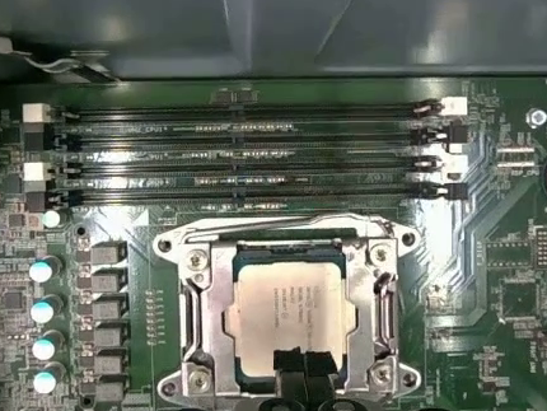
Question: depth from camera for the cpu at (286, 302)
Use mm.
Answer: Estimated at 193 millimeters.

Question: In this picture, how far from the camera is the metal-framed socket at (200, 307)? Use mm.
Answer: About 195 millimeters from the camera.

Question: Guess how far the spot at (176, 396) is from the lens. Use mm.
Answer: 201 millimeters.

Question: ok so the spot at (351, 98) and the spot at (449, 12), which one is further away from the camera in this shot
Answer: The spot at (351, 98).

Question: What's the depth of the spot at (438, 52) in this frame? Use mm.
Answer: The spot at (438, 52) sits about 165 millimeters away.

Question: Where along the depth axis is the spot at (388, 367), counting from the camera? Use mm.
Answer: It's roughly 199 millimeters from the lens.

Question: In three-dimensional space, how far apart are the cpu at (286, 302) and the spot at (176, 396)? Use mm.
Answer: roughly 58 millimeters

